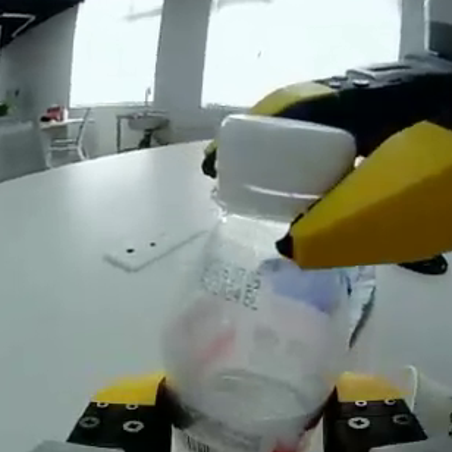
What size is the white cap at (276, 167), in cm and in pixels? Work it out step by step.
Actual size ≈ 2.7 cm
Opposite edges: (217, 159), (342, 176)
Apparent size = √((342 − 217)² + (176 − 159)²) = 126 px
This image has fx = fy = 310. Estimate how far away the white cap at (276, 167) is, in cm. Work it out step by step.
Depth = focal length × actual size ÷ apparent size = 310 × 2.7 ÷ 126 = 6.6 cm
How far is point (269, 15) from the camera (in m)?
2.246
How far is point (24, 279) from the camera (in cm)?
27.6
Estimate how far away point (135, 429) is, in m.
0.071
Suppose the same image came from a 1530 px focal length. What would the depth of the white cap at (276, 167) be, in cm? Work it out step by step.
Depth = focal length × actual size ÷ apparent size = 1530 × 2.7 ÷ 126 = 32.8 cm
